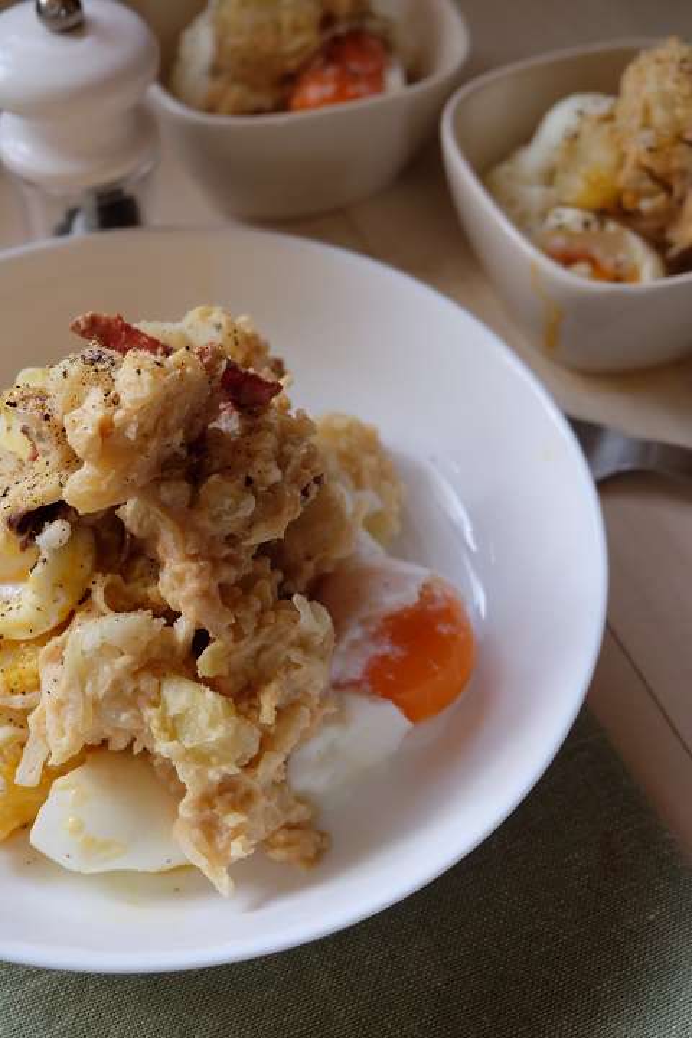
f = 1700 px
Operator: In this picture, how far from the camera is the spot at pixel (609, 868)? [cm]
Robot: 44 cm
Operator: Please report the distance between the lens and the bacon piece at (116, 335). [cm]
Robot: 43 cm
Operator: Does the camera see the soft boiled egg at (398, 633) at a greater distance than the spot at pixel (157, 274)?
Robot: no
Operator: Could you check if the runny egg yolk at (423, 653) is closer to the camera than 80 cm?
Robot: yes
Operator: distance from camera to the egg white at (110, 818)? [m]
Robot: 0.40 m
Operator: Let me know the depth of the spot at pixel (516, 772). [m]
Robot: 0.41 m
